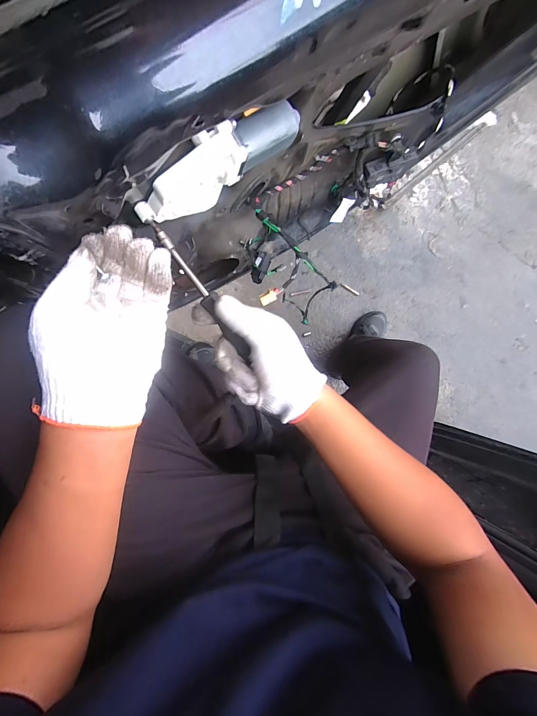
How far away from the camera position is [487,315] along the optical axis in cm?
122.7

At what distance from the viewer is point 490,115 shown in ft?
3.705

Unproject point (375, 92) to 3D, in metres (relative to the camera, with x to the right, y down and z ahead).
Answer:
(0.181, -0.448, 0.550)

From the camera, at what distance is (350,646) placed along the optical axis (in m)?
0.275

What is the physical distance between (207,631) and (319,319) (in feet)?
3.274

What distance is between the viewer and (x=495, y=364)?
1229 mm

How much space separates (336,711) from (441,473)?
0.525 m

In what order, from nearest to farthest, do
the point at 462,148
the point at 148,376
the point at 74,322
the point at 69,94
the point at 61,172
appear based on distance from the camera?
the point at 69,94 < the point at 61,172 < the point at 74,322 < the point at 148,376 < the point at 462,148

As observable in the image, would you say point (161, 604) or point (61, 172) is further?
point (161, 604)

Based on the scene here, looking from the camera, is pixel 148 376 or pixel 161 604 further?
pixel 161 604

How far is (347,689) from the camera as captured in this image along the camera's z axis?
227mm

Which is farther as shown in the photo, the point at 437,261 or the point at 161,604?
the point at 437,261

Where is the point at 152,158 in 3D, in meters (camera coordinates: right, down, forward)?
(-0.078, -0.134, 0.221)

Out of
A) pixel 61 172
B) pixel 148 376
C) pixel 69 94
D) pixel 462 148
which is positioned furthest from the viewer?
pixel 462 148

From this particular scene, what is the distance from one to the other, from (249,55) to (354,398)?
0.515m

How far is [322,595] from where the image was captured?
342 mm

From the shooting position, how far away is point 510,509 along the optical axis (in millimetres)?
558

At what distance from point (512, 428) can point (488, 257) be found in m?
0.662

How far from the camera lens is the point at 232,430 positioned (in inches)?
21.96

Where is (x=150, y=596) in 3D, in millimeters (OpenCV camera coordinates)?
(-127, 257, 351)

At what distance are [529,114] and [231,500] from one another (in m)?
1.586

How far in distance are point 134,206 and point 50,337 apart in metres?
0.168

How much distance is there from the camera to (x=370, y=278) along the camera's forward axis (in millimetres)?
1173
